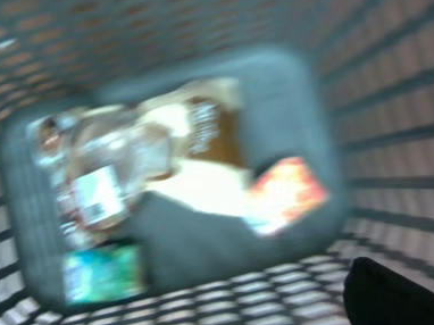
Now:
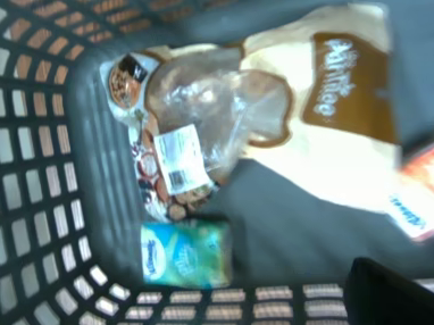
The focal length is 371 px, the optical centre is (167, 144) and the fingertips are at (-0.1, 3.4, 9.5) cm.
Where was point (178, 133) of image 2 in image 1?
[95, 174]
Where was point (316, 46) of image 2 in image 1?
[191, 106]
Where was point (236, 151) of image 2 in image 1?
[140, 184]
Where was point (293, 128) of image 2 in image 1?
[179, 163]
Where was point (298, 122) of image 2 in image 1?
[182, 158]
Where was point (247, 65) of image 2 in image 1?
[144, 120]
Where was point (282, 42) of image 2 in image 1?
[167, 104]
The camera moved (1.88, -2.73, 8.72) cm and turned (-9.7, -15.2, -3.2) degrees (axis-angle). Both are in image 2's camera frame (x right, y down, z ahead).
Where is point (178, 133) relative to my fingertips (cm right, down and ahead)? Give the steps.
Same point in image 1: (95, 174)
Lens distortion: small
Corrected for the turn = (95, 174) rotated by (9.7, 15.2, 3.2) degrees = (195, 109)
Disparity in y = 109 - 133 = -24 px
Pixels from centre = 109 - 144 = -35 px
Depth = (focal length × move down - pixels from centre × move ahead) / disparity = (371 × (-2.73) - (-35) × 8.72) / (-24) = (-1012.83 - (-305.2)) / (-24) = -707.63 / (-24) = 29.5 cm
Right of the camera = (x - centre x) × depth / focal length = (178 - 167) × 29.5 / 371 = 0.9 cm
Down from the camera = (y - centre y) × depth / focal length = (133 - 144) × 29.5 / 371 = -0.9 cm
Offset = (right, down, depth) - fingertips = (0.9, -0.9, 29.5) - (-0.1, 3.4, 9.5) = (1.0, -4.3, 20.0) cm
Between the fingers? no
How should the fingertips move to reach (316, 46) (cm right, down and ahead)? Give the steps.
Same point in image 1: (191, 106)
Lens distortion: small, but the shift is too small to rely on once the turn is undone
Depth ≈ 25.8 cm
Right of the camera = (x - centre x) × depth / focal length = (316 - 167) × 25.8 / 371 = 10.4 cm
Down from the camera = (y - centre y) × depth / focal length = (46 - 144) × 25.8 / 371 = -6.8 cm
Offset = (right, down, depth) - fingertips = (10.4, -6.8, 25.8) - (-0.1, 3.4, 9.5) = (10.5, -10.2, 16.3) cm
Between the fingers? no
